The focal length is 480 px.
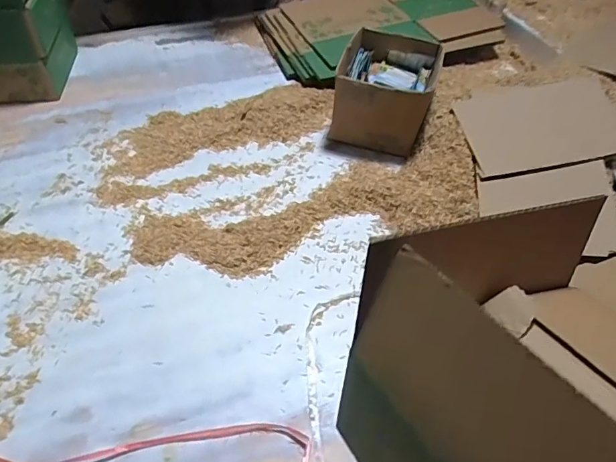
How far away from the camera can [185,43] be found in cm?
103.9

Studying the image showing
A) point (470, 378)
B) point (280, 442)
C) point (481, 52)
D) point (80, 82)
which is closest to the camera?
point (470, 378)

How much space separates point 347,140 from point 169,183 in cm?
30.9

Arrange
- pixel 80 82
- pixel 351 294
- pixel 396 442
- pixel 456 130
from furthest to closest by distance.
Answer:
pixel 80 82 → pixel 456 130 → pixel 351 294 → pixel 396 442

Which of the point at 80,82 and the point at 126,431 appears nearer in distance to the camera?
the point at 126,431

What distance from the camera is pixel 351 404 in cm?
35.6

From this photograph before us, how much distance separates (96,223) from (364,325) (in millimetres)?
519

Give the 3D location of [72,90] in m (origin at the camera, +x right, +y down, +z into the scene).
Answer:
(-0.448, -0.267, 0.912)

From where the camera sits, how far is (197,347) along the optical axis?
0.58m

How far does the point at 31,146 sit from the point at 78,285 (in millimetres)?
334

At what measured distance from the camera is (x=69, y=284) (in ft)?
2.09

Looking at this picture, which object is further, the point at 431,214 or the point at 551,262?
the point at 431,214

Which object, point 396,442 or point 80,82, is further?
point 80,82

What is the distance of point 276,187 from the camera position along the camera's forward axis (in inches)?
30.27

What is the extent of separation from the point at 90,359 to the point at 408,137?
0.58m

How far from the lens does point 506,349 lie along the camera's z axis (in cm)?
24.5

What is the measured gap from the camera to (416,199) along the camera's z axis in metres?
0.73

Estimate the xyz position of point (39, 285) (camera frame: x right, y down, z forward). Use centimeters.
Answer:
(-35.6, 7.2, 63.5)

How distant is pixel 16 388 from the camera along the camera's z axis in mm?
542

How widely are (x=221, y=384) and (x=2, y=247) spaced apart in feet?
1.26

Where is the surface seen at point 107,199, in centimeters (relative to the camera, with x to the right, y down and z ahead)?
(-30.8, -4.8, 73.6)

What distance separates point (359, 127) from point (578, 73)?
461 mm

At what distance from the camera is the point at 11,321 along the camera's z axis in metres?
0.60
